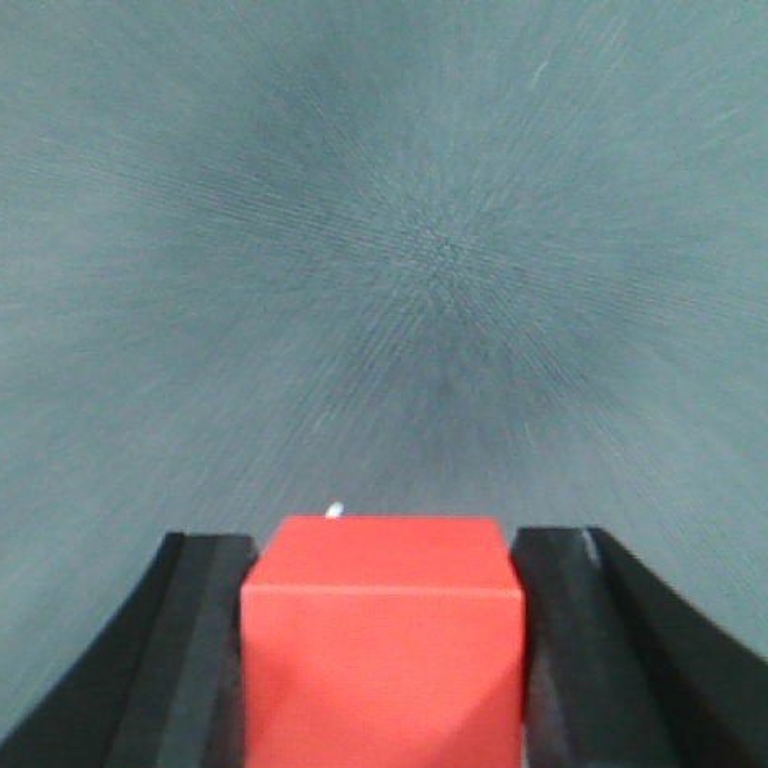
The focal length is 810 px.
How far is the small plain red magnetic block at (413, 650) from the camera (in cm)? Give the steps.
Actual span ≈ 3.3 cm
Opposite edges: (243, 650), (523, 650)
Span in the image = 523 − 243 = 280 px
Distance = focal length × actual span / span in the image = 810 × 3.3 / 280 = 9.5 cm
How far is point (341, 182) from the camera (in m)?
0.197
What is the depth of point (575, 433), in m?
0.193
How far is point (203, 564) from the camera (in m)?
0.102
